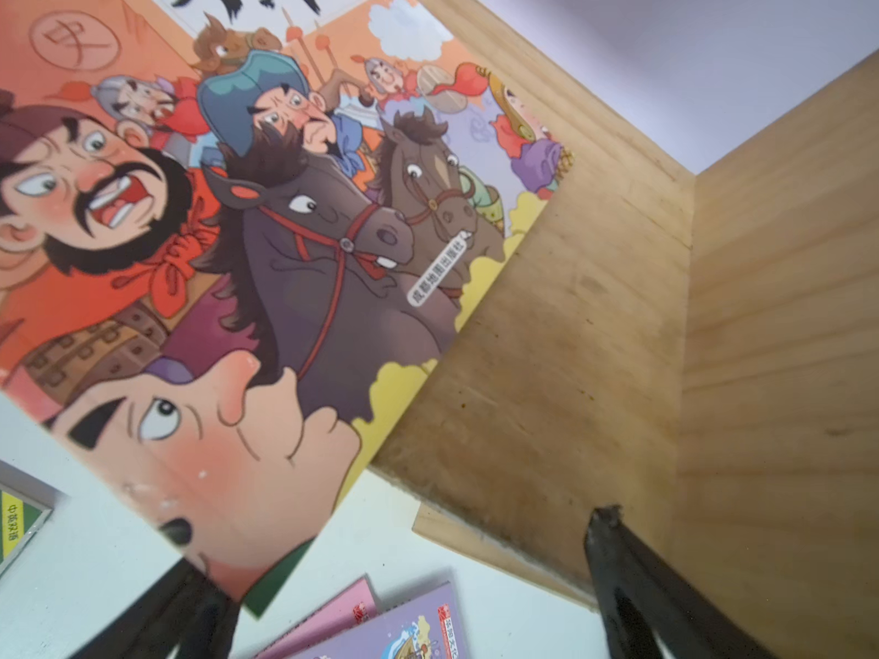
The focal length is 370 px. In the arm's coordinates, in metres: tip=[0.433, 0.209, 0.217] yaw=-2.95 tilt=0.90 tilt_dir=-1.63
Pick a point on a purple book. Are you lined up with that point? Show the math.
Purple book: pixel (418, 630)
Going straight down, the gripper lands at: (415, 532)
Offset right in the picture: about 0.068 m
Offset up in the picture: about -0.076 m
Picture right, in the arm's axes = (cos(yaw), sin(yaw)) = (cos(-2.95), sin(-2.95)) = (-0.982, -0.190)
Picture up, in the arm's axes = (-sin(yaw), cos(yaw)) = (0.190, -0.982)
Move = offset right * picture right + offset up * picture up = 0.068 * (-0.982, -0.190) + (-0.076) * (0.190, -0.982) = (-0.081, 0.062) m
New position = tip + move = (0.433, 0.209) + (-0.081, 0.062) = (0.352, 0.271) m
Length of the move = sqrt((-0.081)^2 + 0.062^2) = 0.102 m
Lined up (within 0.02 m)? 0.102 >= 0.02, so no
